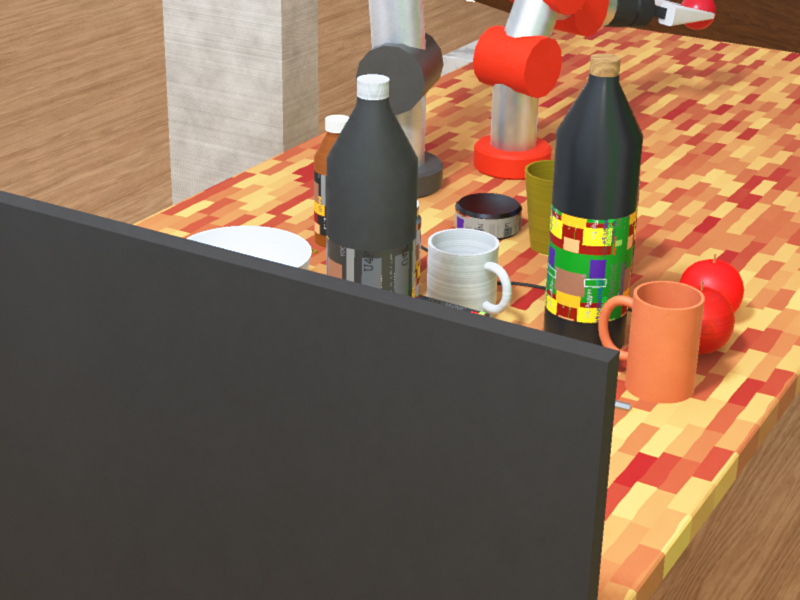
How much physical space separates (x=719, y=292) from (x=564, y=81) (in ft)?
3.318

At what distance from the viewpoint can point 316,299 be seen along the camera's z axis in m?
1.057

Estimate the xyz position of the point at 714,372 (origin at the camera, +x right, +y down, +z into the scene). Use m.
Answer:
(0.326, 0.075, 1.521)

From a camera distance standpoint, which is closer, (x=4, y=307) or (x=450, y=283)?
(x=4, y=307)

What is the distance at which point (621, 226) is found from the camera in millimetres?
1494

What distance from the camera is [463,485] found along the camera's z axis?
1049mm

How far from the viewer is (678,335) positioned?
4.680 feet

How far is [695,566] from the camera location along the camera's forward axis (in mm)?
2636

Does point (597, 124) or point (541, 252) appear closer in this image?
point (597, 124)

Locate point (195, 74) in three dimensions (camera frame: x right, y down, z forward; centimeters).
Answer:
(-49.7, -54.8, 356.6)

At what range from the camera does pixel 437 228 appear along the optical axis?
73.63 inches

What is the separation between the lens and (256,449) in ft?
3.746

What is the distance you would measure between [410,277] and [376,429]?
1.258 ft

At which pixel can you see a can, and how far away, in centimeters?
(489, 214), 182.2 centimeters

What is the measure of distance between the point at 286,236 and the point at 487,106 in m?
0.747

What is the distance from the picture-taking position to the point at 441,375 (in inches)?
40.29

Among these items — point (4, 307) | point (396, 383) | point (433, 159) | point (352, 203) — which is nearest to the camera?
point (396, 383)

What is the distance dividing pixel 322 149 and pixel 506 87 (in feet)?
1.173
